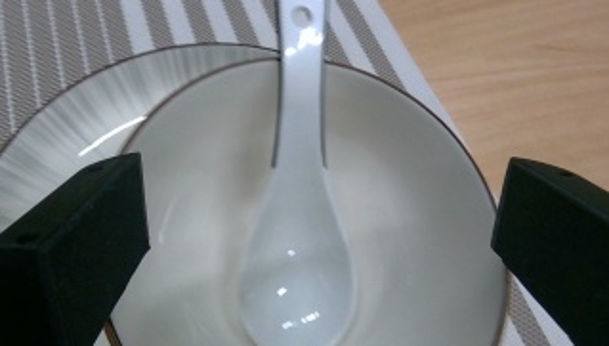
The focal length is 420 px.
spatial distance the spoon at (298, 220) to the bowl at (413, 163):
1.7 inches.
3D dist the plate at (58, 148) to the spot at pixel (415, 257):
5.8 inches.
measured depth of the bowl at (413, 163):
5.6 inches.
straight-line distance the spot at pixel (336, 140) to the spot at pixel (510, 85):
6.0 inches.
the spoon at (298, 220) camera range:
5.7 inches.
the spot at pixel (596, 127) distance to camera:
9.6 inches.
